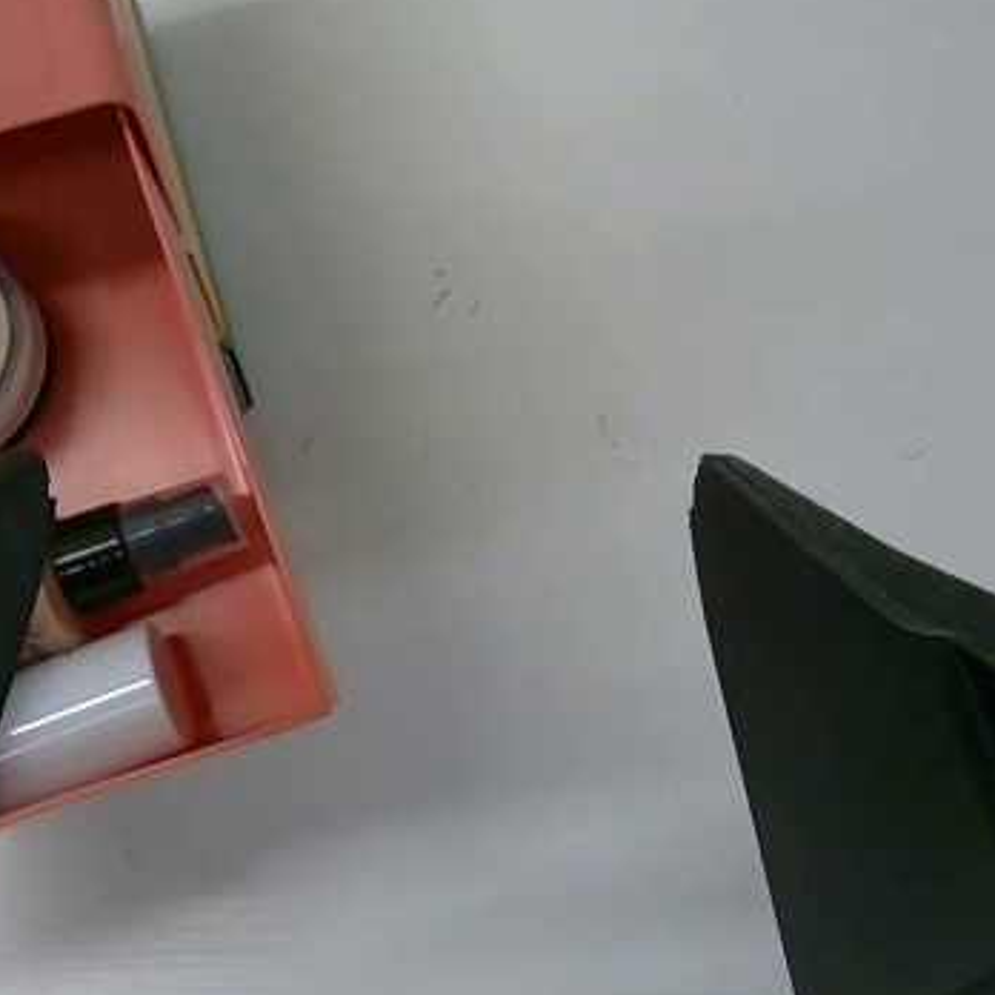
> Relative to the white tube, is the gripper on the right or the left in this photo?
right
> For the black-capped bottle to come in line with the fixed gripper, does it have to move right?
yep
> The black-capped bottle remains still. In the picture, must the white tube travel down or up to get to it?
up
